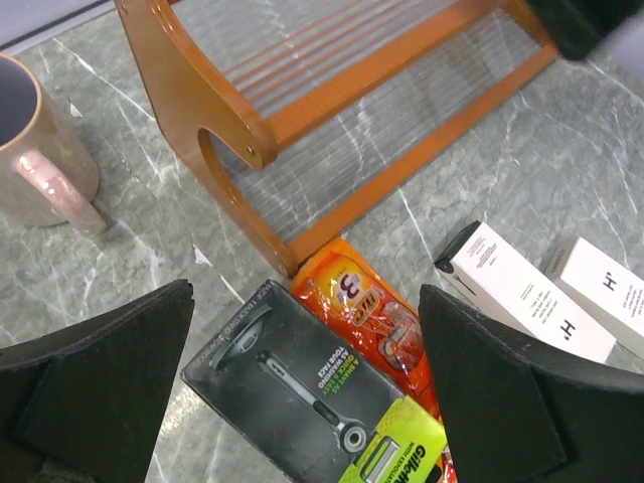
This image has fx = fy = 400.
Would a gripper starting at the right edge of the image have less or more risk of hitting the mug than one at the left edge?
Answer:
less
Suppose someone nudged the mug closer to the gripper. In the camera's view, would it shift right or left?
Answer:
right
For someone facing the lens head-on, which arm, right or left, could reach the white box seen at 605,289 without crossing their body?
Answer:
left
